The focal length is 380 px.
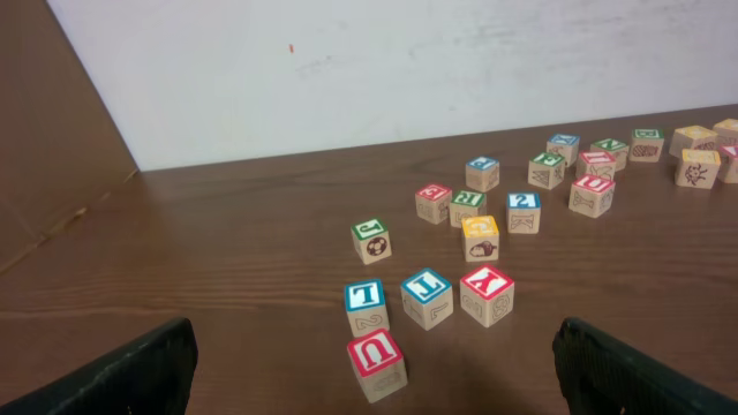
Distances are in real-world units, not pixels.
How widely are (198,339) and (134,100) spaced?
497 mm

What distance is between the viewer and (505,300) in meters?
0.284

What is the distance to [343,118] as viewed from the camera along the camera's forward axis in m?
0.610

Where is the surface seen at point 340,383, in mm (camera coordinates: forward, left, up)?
(268, 22, -126)

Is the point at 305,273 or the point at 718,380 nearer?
the point at 718,380

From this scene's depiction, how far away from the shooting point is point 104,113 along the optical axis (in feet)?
2.098

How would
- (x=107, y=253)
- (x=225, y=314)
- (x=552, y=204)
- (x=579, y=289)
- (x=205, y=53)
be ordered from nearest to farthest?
(x=579, y=289) → (x=225, y=314) → (x=552, y=204) → (x=107, y=253) → (x=205, y=53)

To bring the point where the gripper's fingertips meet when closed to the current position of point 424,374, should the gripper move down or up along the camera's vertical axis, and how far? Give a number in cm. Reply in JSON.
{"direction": "down", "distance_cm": 8.4}

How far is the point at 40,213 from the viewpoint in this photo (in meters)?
0.527

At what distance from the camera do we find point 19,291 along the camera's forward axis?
431 mm

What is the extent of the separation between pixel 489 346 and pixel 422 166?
30.3 cm

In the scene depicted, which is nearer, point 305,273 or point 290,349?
point 290,349

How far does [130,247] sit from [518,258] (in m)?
0.462

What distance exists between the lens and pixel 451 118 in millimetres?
592

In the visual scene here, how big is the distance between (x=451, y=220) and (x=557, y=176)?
0.141 meters

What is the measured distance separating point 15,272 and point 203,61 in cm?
38.0

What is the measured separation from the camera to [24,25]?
1.733 ft

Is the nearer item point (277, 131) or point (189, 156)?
point (277, 131)

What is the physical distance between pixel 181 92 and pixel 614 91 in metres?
0.674

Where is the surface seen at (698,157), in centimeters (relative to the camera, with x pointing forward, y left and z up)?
(38.3, -33.8, 5.2)

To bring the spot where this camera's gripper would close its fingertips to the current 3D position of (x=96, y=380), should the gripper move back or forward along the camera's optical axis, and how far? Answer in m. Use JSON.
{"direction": "back", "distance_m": 0.030}

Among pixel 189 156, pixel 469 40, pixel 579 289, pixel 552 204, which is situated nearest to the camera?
pixel 579 289

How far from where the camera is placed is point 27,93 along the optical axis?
0.523 metres

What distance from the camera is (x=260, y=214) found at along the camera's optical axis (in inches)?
19.28

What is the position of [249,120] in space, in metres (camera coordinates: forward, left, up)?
(0.628, 0.205, 0.146)

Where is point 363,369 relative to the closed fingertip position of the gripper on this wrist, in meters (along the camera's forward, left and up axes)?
(0.145, 0.004, -0.070)

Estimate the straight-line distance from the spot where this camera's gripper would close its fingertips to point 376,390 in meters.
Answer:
0.174
